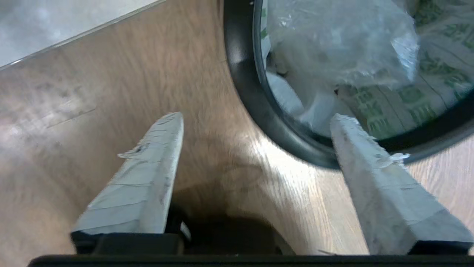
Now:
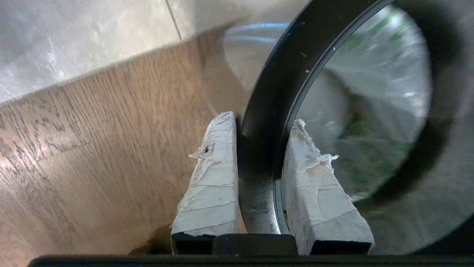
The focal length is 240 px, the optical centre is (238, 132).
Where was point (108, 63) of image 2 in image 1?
[107, 19]
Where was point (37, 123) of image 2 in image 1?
[40, 88]
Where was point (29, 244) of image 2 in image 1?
[52, 206]
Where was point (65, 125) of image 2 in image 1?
[70, 91]
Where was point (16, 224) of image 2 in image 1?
[38, 188]
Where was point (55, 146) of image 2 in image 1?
[62, 113]
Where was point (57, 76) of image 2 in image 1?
[53, 37]
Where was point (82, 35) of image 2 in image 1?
out of view
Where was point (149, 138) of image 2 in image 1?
[158, 103]
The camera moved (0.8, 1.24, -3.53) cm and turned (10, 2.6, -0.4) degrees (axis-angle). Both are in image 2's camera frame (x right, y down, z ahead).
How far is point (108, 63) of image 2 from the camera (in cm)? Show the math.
Match in image 1: (107, 19)
Lens distortion: small
Without the rotation = (107, 19) rotated by (-10, -2.6, 0.4) degrees = (102, 64)
Disparity in x = 102 - 108 = -6 px, too small to triangulate
Depth by eye ≈ 48.5 cm
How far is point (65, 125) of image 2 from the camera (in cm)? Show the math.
Match in image 1: (70, 91)
Lens distortion: small
Without the rotation = (70, 91) rotated by (-10, -2.6, 0.4) degrees = (56, 131)
Disparity in x = 56 - 65 = -9 px, too small to triangulate
Depth by eye ≈ 51.2 cm
